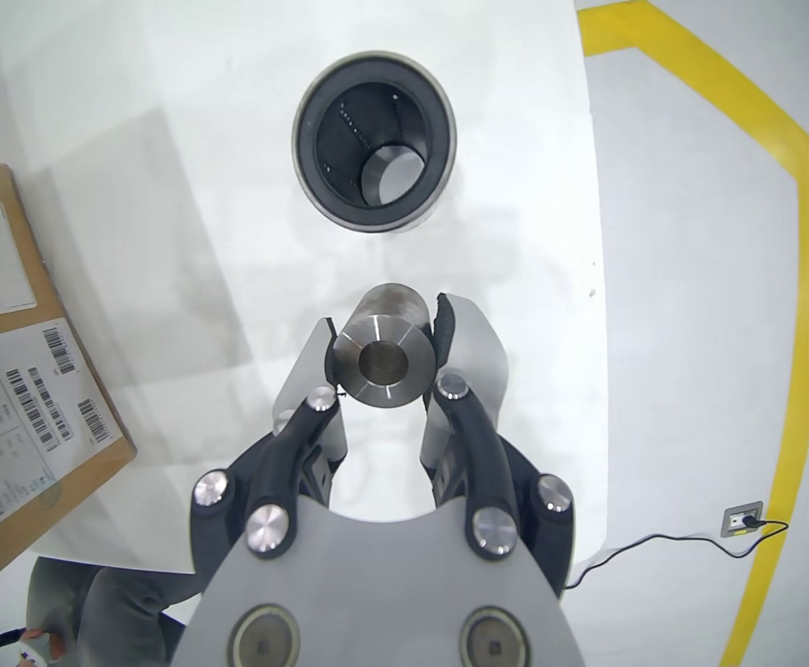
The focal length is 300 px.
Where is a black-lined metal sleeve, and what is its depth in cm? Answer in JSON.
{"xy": [328, 157], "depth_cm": 10.5}
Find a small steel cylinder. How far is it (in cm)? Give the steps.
Position in the image: (385, 364)
Edge pixels: (333, 348), (430, 343)
Size in pixels = √((430 − 333)² + (348 − 343)²) = 97 px
True size ≈ 3.4 cm
Depth = focal length × true size ÷ size in pixels = 300 × 3.4 ÷ 97 = 10.5 cm
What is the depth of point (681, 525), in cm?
81.4
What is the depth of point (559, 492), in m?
0.07
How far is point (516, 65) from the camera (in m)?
0.13
